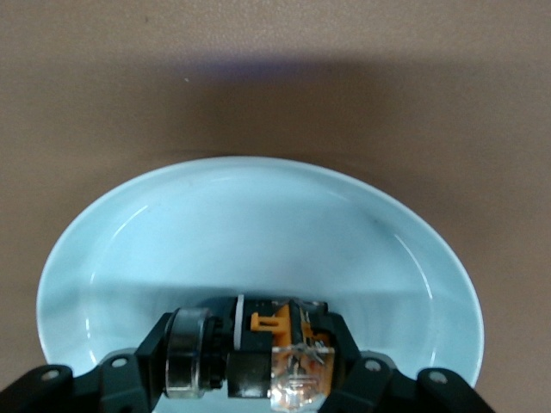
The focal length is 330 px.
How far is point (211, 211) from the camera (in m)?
0.136
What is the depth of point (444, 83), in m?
0.114
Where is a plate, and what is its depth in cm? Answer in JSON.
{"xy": [194, 232], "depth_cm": 14.0}
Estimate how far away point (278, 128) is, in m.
0.123
